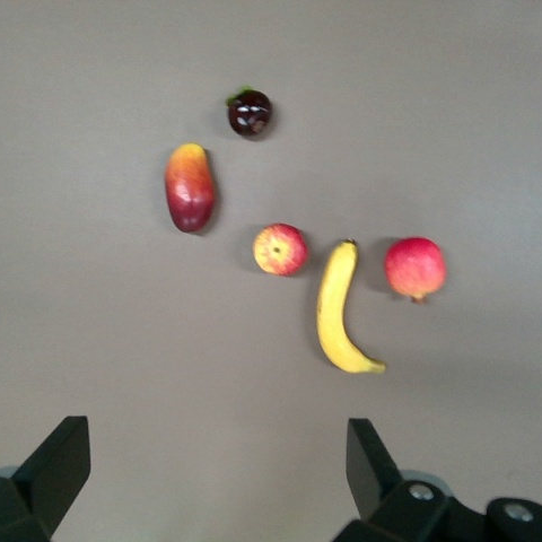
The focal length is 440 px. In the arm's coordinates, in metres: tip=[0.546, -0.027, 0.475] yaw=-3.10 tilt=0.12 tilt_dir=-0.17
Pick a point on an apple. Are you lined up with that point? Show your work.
Apple: pixel (280, 245)
Where the gripper would land: (278, 297)
Offset right in the picture ≈ 0.007 m
Offset up in the picture ≈ 0.075 m
Picture right, in the arm's axes = (cos(yaw), sin(yaw)) = (cos(-3.10), sin(-3.10)) = (-0.999, -0.042)
Picture up, in the arm's axes = (-sin(yaw), cos(yaw)) = (0.042, -0.999)
Move = offset right * picture right + offset up * picture up = 0.007 * (-0.999, -0.042) + 0.075 * (0.042, -0.999) = (-0.004, -0.075) m
Target = tip + move = (0.546, -0.027) + (-0.004, -0.075) = (0.542, -0.102) m
Distance to move = sqrt((-0.004)^2 + (-0.075)^2) = 0.075 m
Lined up (within 0.02 m)? 0.075 >= 0.02, so no
